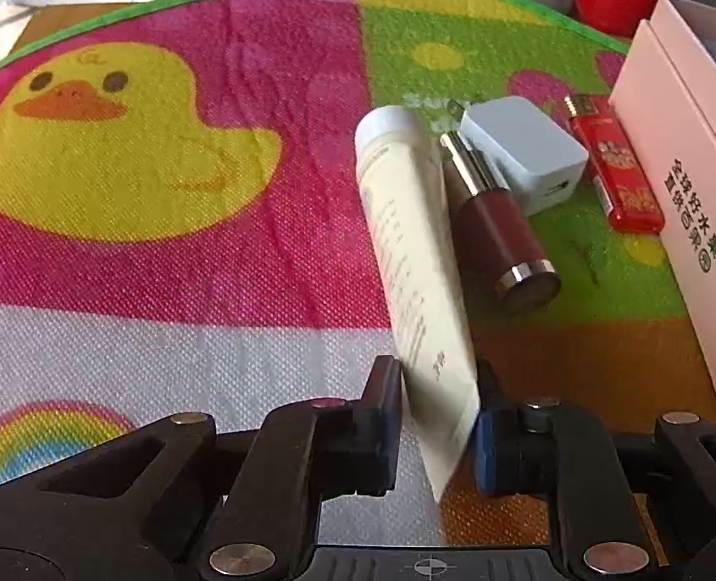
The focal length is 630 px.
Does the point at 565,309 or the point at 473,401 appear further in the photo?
the point at 565,309

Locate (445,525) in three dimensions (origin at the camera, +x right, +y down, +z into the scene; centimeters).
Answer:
(2.1, 6.0, 15.2)

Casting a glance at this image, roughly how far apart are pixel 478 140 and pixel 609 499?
17.5cm

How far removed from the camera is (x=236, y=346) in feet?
0.585

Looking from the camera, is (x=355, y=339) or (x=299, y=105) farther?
(x=299, y=105)

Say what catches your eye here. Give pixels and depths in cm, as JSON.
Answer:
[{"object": "colourful duck-print mat", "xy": [113, 206], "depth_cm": 20.2}, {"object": "cream plastic tube", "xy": [413, 247], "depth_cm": 15.7}]

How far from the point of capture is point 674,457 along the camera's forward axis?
0.081 meters

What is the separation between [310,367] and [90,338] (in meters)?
0.064

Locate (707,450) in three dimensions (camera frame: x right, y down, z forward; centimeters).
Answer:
(4.9, 2.4, 7.8)

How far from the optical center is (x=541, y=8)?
326 mm

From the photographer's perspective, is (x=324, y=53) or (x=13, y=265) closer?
(x=13, y=265)

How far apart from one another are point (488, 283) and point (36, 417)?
0.134 meters

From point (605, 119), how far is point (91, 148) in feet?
0.703

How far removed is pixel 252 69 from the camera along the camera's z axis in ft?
0.865

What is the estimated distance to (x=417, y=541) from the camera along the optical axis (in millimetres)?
149

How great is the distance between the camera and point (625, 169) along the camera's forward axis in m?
0.236

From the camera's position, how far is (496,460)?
0.329 feet

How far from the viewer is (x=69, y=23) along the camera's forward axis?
0.287m
